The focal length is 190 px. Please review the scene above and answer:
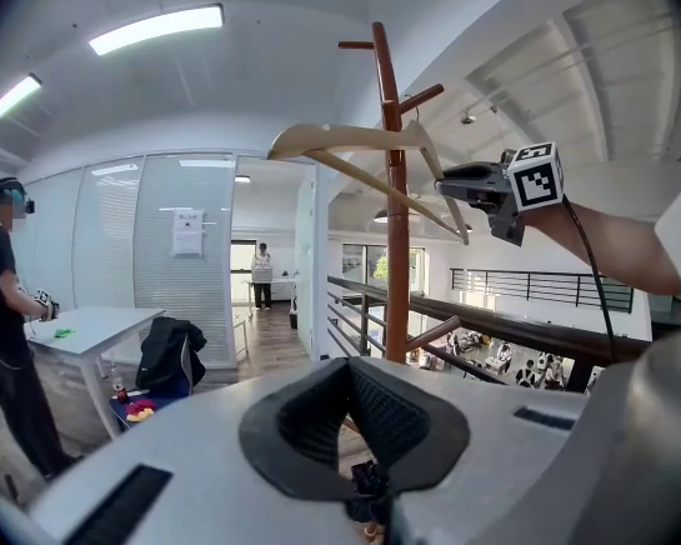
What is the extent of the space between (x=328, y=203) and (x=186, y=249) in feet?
5.434

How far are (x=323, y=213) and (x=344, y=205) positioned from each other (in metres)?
3.288

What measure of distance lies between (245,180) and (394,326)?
4141 mm

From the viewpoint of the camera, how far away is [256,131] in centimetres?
176.0

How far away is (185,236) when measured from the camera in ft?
5.467

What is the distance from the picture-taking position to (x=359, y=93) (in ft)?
4.737

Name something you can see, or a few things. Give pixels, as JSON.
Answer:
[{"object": "coat rack", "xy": [395, 199]}, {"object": "hanger", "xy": [341, 141]}]

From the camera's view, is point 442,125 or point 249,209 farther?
point 249,209

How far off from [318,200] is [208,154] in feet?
4.524

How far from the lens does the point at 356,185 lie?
15.018 feet

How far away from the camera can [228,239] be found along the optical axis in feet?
5.981

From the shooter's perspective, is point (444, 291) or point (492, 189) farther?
point (444, 291)

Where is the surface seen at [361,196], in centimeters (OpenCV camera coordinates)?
(62.0, -221.4, 525.7)

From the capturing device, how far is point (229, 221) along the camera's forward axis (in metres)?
1.813

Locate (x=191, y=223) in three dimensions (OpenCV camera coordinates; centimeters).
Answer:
(-158.6, -51.1, 167.7)

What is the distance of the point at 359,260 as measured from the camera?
19.797ft

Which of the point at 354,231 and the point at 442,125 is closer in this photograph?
the point at 442,125

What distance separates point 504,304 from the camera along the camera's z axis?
4665 mm
